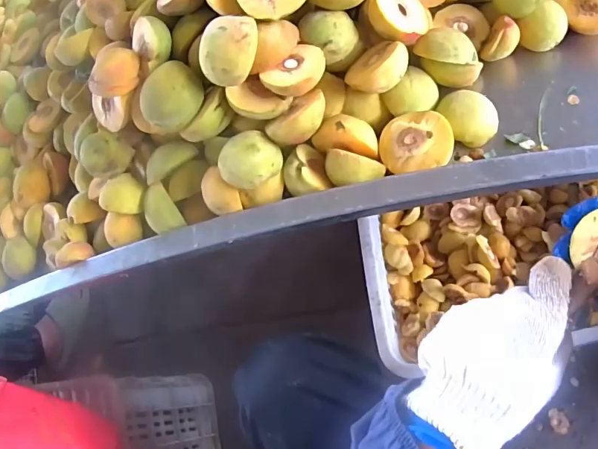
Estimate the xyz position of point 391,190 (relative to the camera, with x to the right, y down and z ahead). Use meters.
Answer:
(0.075, -0.028, 0.373)

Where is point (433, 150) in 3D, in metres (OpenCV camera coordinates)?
(0.114, -0.066, 0.388)

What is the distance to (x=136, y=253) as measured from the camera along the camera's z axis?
1.515 ft

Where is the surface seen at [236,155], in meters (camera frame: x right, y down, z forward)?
(-0.057, -0.060, 0.400)

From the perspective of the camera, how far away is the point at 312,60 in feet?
1.249

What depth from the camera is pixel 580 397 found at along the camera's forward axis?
0.601 meters

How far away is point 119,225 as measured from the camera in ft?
1.584

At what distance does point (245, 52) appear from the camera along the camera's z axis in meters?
0.363

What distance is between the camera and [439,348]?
0.275m

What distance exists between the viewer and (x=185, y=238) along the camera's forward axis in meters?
0.446

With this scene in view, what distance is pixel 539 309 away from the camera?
9.66 inches

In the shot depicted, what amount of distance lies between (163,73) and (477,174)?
296 millimetres

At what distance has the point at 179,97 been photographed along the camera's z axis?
399 millimetres
